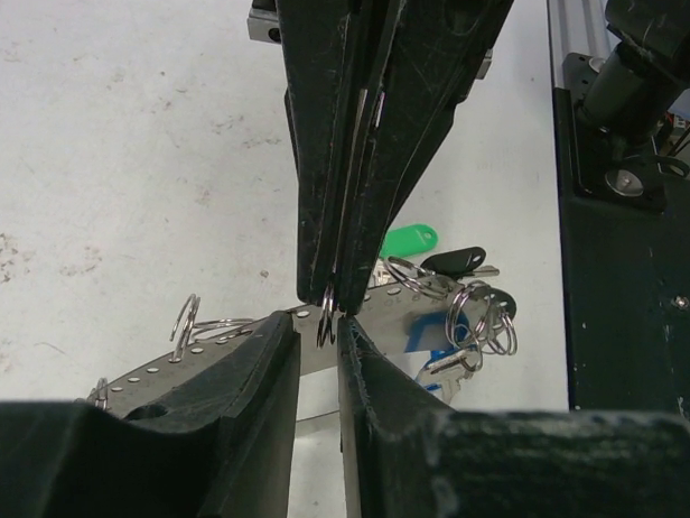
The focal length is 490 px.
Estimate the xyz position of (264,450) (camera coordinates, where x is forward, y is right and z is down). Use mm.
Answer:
(84, -14, 33)

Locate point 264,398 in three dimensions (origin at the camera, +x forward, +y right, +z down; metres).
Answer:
(0.085, -0.014, 0.025)

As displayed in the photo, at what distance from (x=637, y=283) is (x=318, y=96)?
310mm

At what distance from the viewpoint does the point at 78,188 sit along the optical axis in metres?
0.325

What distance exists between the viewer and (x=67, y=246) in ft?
0.978

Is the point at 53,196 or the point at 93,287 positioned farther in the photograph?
the point at 53,196

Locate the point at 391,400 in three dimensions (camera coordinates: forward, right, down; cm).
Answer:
(8.0, 0.8, 2.3)

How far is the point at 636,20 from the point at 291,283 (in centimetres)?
30.5

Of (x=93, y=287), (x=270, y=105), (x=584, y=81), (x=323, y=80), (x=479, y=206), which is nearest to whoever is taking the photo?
(x=323, y=80)

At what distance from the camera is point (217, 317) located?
28.3cm

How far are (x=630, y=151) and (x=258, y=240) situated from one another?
32.0 centimetres

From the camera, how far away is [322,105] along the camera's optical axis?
0.112 metres

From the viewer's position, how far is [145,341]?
26.9cm

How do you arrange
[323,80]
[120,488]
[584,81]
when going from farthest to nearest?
[584,81] → [323,80] → [120,488]

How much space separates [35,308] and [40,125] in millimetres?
162

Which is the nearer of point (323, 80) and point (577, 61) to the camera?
point (323, 80)

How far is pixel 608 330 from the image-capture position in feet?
1.025

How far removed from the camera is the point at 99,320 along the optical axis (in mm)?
273

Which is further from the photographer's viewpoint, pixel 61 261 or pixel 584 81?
pixel 584 81

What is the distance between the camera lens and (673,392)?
0.957 ft

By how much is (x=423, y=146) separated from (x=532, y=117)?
1.166 ft

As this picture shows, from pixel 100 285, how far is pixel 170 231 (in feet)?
0.181

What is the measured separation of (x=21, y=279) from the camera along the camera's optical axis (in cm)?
28.0
